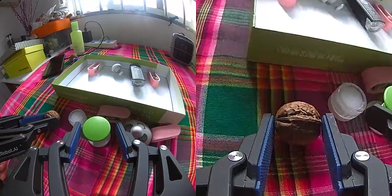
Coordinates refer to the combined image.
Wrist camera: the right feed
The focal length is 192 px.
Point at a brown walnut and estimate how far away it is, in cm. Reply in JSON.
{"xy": [298, 124], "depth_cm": 11.1}
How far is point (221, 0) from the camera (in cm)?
18.9
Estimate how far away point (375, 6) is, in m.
0.266
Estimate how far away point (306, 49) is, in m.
0.146
